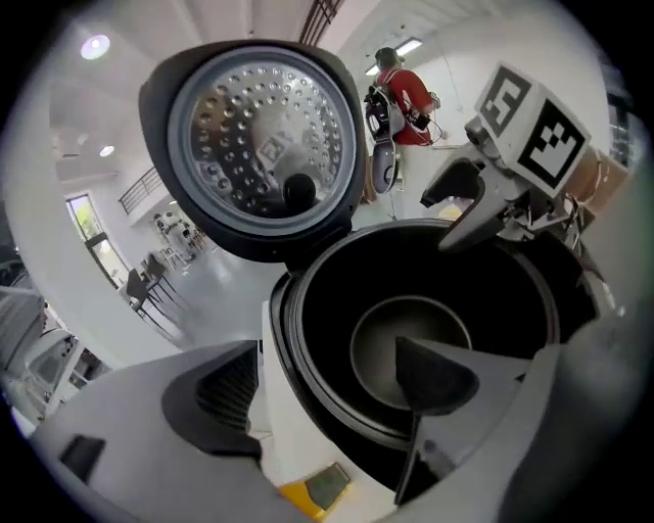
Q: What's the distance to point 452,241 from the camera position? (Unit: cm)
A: 13.8 cm
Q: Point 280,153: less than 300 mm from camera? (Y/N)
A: Y
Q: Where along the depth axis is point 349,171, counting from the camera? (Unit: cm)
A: 21.8 cm
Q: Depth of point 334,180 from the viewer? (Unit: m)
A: 0.213 m
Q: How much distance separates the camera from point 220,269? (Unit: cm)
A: 227.7 cm
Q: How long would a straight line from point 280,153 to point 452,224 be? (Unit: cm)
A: 21.2 cm
